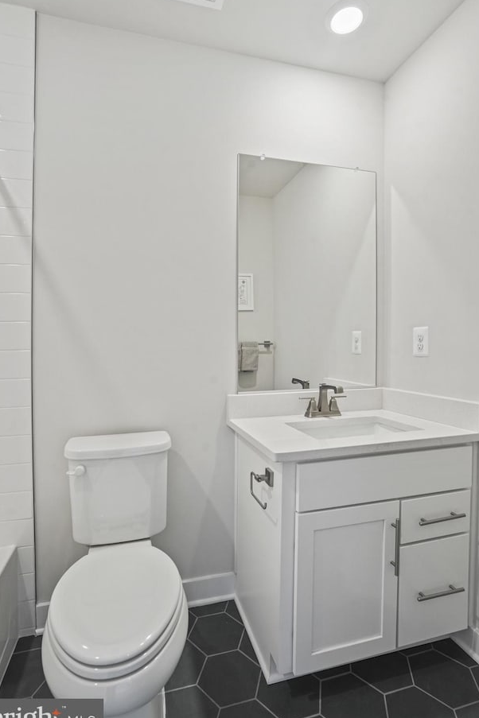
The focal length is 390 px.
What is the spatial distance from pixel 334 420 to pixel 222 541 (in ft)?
2.46

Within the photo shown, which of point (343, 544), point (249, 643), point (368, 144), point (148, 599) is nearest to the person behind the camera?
point (148, 599)

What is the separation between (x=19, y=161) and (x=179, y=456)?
1.33 meters

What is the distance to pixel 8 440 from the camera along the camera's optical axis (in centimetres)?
150

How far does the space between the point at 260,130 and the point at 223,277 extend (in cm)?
70

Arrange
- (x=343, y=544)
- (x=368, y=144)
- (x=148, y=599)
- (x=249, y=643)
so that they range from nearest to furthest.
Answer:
(x=148, y=599)
(x=343, y=544)
(x=249, y=643)
(x=368, y=144)

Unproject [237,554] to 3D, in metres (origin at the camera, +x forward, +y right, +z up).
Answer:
(1.74, -0.01, -0.87)

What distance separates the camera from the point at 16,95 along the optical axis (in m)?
1.46

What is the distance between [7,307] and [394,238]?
1.73 meters

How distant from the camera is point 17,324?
1.49 meters

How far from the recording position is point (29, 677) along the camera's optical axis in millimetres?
1337

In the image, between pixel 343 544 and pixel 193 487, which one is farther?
pixel 193 487

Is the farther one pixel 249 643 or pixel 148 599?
pixel 249 643

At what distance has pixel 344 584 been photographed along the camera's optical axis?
1.29 meters

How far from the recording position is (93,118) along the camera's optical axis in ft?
5.11

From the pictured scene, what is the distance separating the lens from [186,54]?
166 cm

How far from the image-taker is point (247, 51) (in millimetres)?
1709

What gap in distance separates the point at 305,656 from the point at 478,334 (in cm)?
125

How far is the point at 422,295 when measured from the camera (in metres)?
1.72

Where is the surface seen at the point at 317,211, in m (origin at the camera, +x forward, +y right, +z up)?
(1.85, 0.37, 0.70)

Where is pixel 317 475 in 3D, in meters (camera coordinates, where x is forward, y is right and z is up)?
(1.24, 0.25, -0.37)

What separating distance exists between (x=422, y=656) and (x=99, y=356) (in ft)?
5.52
